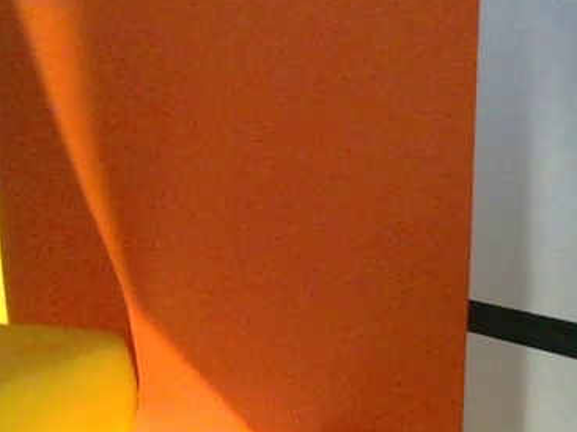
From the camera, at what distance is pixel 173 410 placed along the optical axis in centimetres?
11.1

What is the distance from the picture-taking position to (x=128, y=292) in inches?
4.59

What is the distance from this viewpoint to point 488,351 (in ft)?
0.241

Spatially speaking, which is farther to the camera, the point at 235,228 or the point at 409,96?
the point at 235,228

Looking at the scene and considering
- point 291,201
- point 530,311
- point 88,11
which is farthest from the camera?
point 88,11

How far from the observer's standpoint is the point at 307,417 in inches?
3.62

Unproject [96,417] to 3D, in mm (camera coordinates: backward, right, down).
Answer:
(-90, -28, 30)

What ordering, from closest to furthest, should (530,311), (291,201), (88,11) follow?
(530,311)
(291,201)
(88,11)

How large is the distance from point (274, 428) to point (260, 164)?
0.041 metres

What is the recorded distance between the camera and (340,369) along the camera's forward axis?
3.42 inches

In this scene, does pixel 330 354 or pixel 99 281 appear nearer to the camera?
pixel 330 354

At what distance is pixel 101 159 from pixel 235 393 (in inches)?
1.98

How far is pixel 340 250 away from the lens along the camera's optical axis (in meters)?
0.085

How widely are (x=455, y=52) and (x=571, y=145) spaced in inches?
0.70

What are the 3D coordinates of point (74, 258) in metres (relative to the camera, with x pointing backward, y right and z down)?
(-0.124, -0.042, 0.009)

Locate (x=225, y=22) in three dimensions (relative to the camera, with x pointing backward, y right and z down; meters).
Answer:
(-0.095, -0.009, -0.029)

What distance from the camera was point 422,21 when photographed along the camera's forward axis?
0.076m

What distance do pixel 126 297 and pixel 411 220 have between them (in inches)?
2.44

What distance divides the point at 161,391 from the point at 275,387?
0.092ft

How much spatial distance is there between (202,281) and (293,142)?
30 mm

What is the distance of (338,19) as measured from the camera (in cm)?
8.3

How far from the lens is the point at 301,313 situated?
0.297 ft

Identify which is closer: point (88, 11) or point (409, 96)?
point (409, 96)
